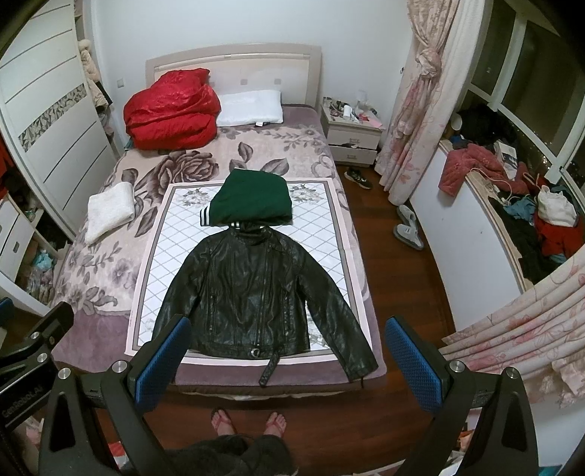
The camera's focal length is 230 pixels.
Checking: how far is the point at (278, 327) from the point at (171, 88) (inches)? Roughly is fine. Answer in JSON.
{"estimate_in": 66}
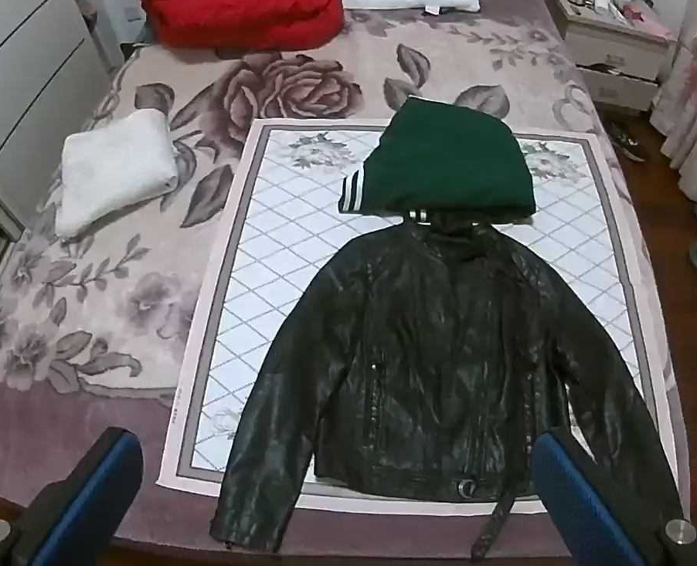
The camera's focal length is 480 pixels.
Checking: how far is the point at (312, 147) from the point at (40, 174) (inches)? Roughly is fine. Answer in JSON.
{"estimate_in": 58}
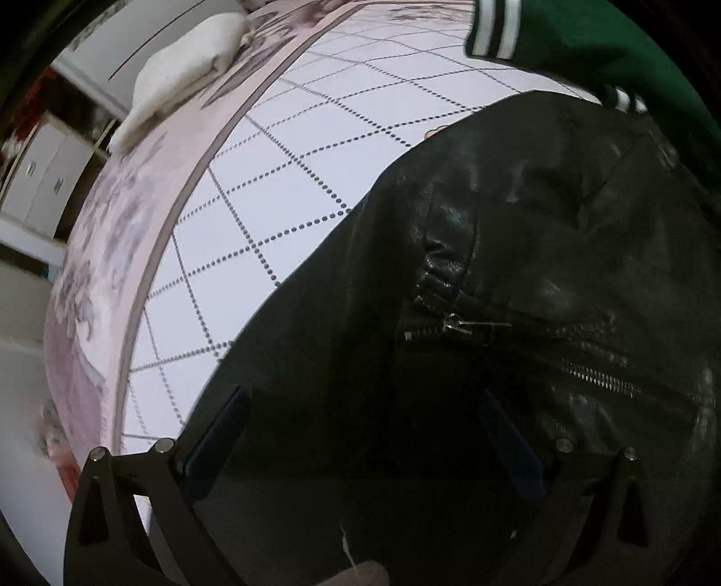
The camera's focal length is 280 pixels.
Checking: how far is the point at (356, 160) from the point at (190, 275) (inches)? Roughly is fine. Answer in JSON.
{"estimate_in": 6}
